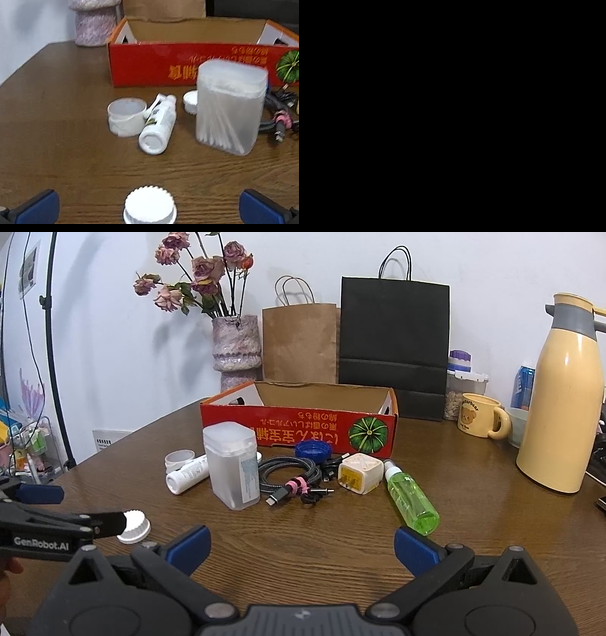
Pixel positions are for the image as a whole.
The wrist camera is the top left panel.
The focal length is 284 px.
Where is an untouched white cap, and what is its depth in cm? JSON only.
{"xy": [149, 210], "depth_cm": 20.3}
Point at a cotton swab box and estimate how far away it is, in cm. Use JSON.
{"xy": [229, 106], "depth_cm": 25.8}
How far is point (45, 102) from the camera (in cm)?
40.7
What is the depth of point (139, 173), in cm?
26.5
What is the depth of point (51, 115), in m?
0.37
